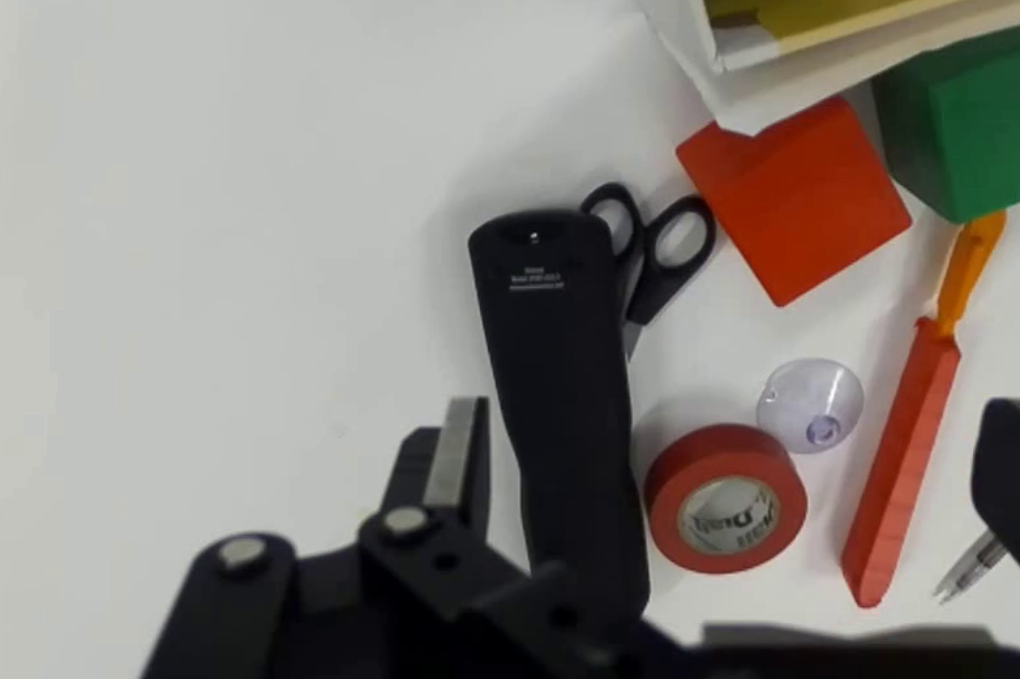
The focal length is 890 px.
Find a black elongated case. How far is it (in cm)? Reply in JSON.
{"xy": [561, 374], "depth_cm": 32.0}
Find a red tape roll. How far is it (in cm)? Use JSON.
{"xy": [725, 456], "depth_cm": 35.6}
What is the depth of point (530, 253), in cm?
29.9
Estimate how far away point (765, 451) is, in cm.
36.0
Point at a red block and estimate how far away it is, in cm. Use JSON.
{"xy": [802, 198], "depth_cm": 27.4}
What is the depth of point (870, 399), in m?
0.370
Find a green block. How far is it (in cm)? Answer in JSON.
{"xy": [1016, 111], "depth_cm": 26.4}
